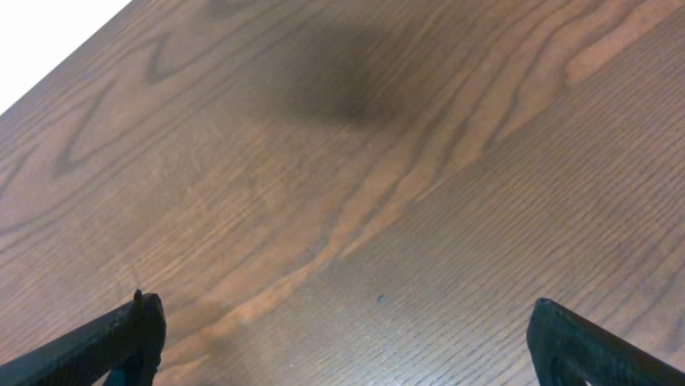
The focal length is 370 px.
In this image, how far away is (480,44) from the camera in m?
0.298

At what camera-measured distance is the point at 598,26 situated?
27.9cm

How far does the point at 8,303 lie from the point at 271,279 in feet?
0.931

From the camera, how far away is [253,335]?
307 millimetres

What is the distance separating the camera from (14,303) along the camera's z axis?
0.368m

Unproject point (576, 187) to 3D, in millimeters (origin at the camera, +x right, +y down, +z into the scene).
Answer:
(172, -4, 266)

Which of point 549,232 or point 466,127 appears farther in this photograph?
point 466,127

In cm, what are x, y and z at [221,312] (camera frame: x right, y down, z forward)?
(-10.4, 10.3, 31.6)

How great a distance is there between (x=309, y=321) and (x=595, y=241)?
0.223 meters

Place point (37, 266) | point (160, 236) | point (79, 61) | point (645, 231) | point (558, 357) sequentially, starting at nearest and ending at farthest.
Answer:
point (558, 357) < point (645, 231) < point (160, 236) < point (37, 266) < point (79, 61)

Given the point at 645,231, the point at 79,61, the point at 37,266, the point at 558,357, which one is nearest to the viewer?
the point at 558,357

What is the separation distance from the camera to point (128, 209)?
1.159 ft

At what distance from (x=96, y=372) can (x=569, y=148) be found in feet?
0.995

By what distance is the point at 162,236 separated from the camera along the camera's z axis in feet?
1.116

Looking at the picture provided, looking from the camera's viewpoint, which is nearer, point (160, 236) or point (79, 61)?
point (160, 236)

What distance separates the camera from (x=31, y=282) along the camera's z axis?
367 millimetres

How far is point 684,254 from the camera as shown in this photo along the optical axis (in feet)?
0.805

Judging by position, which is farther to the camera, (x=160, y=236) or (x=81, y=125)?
(x=81, y=125)

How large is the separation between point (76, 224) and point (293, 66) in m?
0.265

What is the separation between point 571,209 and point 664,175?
0.066m

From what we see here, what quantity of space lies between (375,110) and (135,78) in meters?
0.251

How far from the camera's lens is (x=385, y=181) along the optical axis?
0.300 meters

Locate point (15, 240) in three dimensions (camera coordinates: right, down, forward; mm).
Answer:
(-337, 48, 378)
